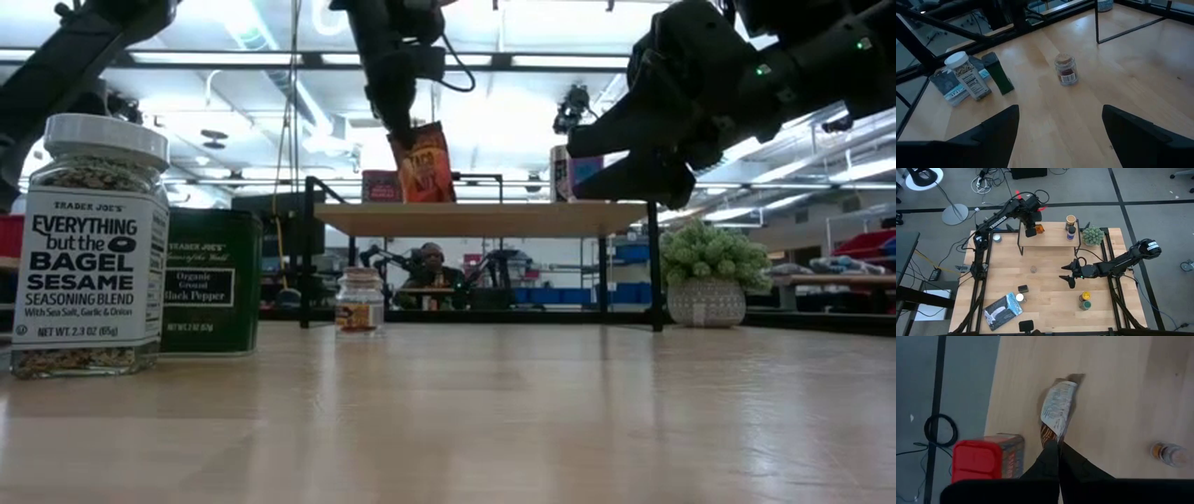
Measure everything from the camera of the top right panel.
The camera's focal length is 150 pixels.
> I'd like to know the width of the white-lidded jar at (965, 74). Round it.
0.04m
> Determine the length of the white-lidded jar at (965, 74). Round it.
0.11m
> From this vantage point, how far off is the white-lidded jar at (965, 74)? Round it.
0.31m
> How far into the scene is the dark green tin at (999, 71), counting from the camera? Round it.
0.31m
